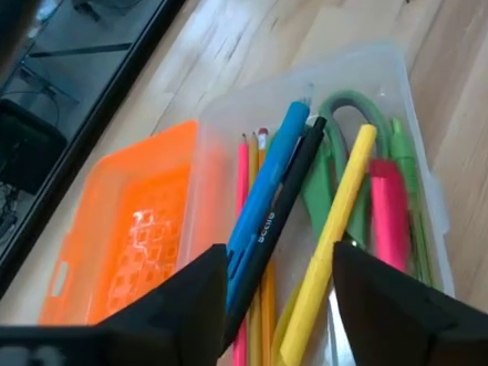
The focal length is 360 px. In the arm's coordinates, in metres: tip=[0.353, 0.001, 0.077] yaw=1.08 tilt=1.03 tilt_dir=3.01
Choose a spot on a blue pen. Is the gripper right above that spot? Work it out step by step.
Blue pen: pixel (270, 175)
Spot straight below the gripper: (363, 323)
Error right in the picture ≈ -0.031 m
Error up in the picture ≈ 0.082 m
Picture right, in the arm's axes = (cos(yaw), sin(yaw)) = (cos(1.08), sin(1.08)) = (0.471, 0.882)
Picture up, in the arm's axes = (-sin(yaw), cos(yaw)) = (-0.882, 0.471)
Move = error right × picture right + error up × picture up = -0.031 × (0.471, 0.882) + 0.082 × (-0.882, 0.471) = (-0.087, 0.011) m
New position = tip + move = (0.353, 0.001) + (-0.087, 0.011) = (0.266, 0.012) m
Length of the move = √((-0.087)² + 0.011²) = 0.088 m
Lined up (within 0.02 m)? 0.088 ≥ 0.02, so no
